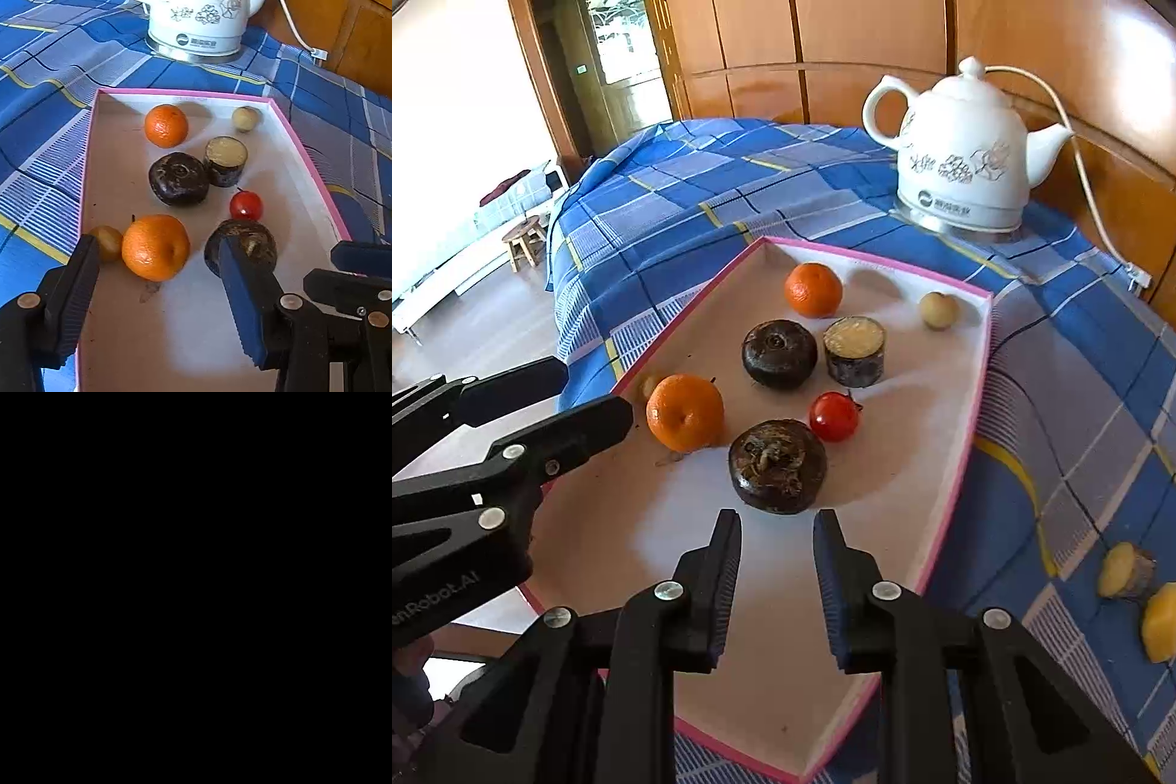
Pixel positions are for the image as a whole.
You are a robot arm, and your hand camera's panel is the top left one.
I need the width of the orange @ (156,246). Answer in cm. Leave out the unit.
4.2
